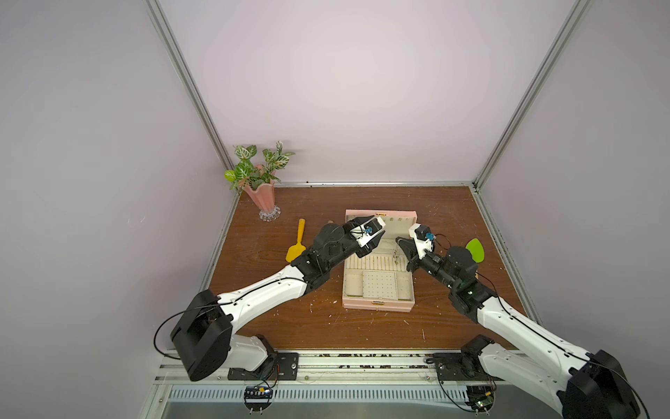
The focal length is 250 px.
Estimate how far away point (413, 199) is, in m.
1.19
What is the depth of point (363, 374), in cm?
74.4
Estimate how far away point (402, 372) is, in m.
0.74
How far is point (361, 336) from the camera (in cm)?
81.0
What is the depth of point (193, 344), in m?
0.44
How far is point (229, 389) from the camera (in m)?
0.72
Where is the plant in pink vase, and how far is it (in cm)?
(253, 175), 96.6 cm
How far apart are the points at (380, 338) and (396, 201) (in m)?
0.61
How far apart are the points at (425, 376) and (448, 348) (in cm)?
11.4
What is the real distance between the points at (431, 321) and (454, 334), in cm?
7.5
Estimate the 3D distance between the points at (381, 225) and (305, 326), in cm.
46.3
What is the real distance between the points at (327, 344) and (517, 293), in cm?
69.4
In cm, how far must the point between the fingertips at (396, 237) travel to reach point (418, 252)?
10.4
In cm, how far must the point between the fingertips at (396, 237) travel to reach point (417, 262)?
10.8
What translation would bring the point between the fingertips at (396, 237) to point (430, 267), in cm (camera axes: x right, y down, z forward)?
7.0, 6.8, -9.5
